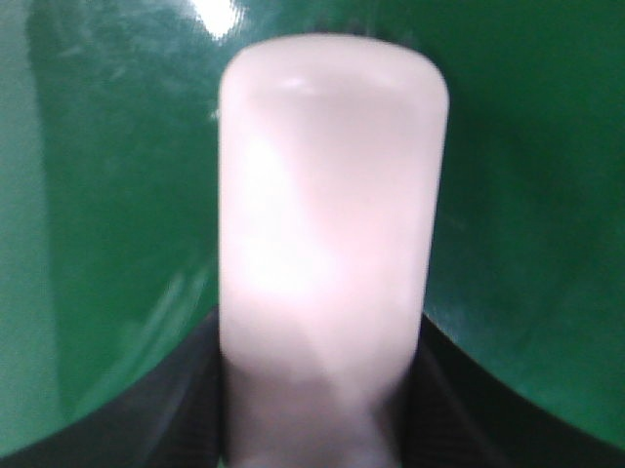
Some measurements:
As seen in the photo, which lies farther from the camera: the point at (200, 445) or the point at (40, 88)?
point at (40, 88)
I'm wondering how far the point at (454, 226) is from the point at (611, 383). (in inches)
3.5
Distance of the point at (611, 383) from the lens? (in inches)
7.0
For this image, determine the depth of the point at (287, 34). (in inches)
5.4
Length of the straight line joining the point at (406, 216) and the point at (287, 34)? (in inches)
2.8
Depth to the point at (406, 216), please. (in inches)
3.6
